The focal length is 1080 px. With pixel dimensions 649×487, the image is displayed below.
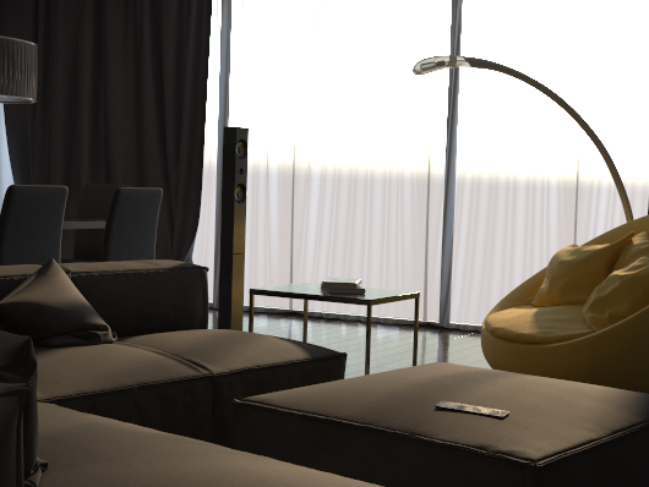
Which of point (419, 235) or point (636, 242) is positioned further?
point (419, 235)

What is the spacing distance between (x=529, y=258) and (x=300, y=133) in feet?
6.57

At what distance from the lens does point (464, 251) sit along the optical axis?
770 centimetres

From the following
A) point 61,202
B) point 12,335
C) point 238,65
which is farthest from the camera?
point 238,65

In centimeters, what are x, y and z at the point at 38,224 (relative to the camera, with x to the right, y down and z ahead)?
(-136, -9, 535)

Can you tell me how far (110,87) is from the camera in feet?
28.5

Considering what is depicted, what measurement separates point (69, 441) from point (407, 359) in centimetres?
405

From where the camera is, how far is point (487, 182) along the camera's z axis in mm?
7587

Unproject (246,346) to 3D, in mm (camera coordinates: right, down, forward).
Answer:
(-279, 377, 3984)

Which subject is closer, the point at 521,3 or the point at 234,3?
the point at 521,3

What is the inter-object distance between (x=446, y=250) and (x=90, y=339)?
4272 mm

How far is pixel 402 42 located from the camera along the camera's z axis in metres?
7.85

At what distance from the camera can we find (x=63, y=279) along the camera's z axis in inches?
157

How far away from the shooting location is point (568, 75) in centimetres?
730

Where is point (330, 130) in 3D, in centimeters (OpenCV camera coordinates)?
(5, -85, 810)

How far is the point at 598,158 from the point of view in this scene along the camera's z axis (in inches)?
284

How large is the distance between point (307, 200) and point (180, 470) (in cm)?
592

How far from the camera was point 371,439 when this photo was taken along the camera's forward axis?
114 inches

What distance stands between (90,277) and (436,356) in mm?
2821

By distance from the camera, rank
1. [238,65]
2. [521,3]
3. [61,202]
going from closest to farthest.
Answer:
[61,202]
[521,3]
[238,65]

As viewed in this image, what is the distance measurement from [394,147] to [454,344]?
1638mm

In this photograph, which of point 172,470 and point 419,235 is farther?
point 419,235

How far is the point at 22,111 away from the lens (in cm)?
923
